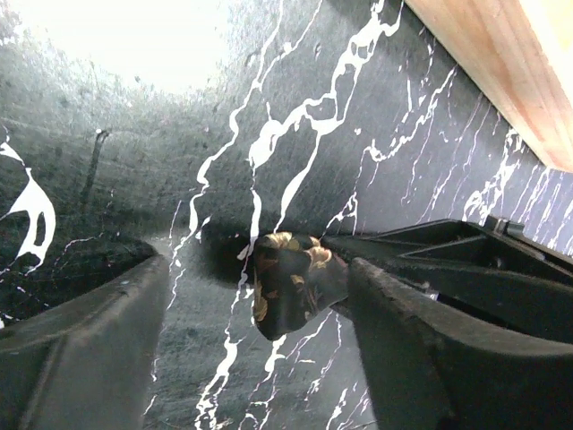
Is the spot at pixel (73, 373) nearer than 5 centimetres to the camera or not? (yes/no)
=> No.
In this picture, how far from the camera is the spot at pixel (7, 21)? Round it. Say it as you would aloud.
=> Nine centimetres.
Estimate depth: the spot at pixel (458, 73). Round it. Say it as you would aloud.
=> Twenty-four centimetres.
Of the two, the spot at pixel (435, 183) and the spot at pixel (559, 56), which one is farther back?
=> The spot at pixel (435, 183).
closer to camera: the spot at pixel (426, 211) or the spot at pixel (518, 20)?
=> The spot at pixel (518, 20).
Please give distance of the spot at pixel (559, 56) from the spot at pixel (426, 211). Round it. Say it as you would aloud.
=> Eleven centimetres.
